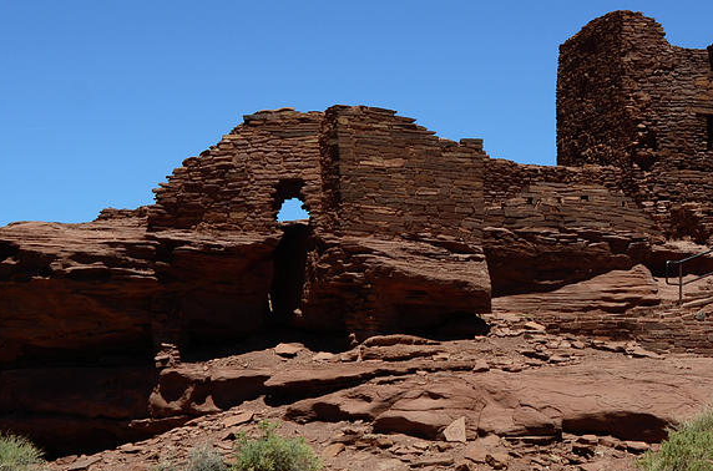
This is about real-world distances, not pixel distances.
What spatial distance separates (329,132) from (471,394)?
18.2 ft

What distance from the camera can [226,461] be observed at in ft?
51.2

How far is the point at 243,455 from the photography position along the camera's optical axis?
49.5ft

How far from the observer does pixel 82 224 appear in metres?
19.5

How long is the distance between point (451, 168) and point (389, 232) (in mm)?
1765

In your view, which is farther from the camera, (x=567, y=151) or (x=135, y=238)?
(x=567, y=151)

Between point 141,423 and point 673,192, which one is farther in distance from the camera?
point 673,192

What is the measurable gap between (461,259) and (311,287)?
2672 mm

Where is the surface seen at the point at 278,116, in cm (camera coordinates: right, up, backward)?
(-142, 218, -1950)

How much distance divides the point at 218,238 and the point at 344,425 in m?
4.58

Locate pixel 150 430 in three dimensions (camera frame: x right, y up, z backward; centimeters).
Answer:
(-351, -332, -1820)

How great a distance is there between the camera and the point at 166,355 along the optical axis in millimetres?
18577

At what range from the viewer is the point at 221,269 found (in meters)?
19.0

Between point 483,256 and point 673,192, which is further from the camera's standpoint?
point 673,192

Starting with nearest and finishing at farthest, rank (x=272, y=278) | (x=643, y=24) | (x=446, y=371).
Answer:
1. (x=446, y=371)
2. (x=272, y=278)
3. (x=643, y=24)

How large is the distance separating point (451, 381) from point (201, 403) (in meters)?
4.62

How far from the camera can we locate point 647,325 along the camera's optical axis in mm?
18164

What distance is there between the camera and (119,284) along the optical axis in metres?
18.4

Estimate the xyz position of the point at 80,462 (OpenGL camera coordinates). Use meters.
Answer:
(-4.58, -3.77, -17.76)

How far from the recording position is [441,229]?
61.1ft

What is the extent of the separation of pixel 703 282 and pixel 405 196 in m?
6.61

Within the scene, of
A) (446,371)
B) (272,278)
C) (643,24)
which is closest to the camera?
(446,371)

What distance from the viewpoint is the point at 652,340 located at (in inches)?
713
